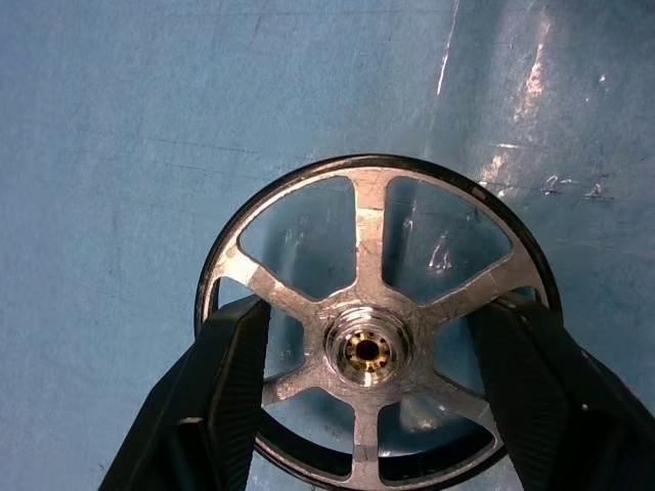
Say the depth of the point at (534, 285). Approximately 91 mm
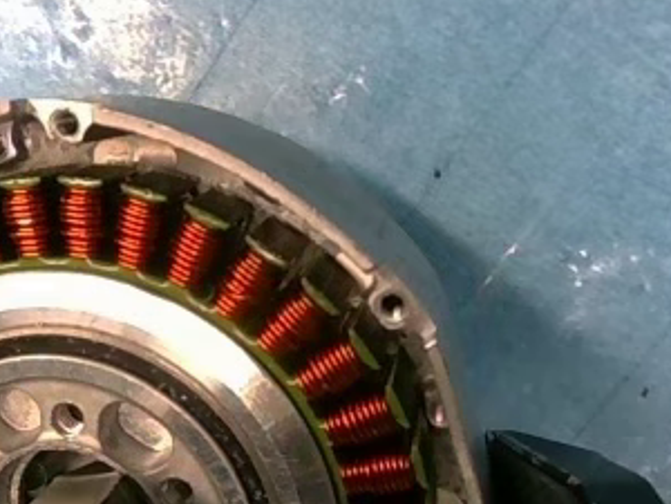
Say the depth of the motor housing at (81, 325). Approximately 91 mm
